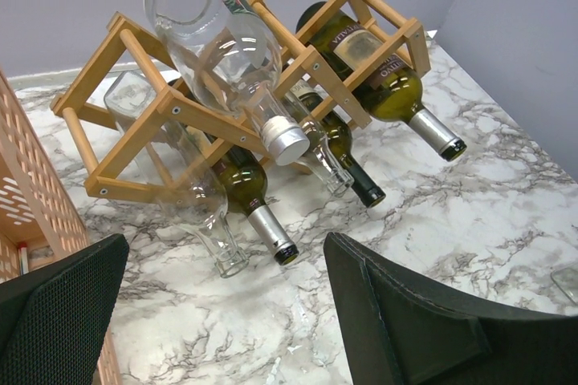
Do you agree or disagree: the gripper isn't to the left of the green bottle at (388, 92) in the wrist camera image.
disagree
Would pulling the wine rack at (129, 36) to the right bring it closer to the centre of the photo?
yes
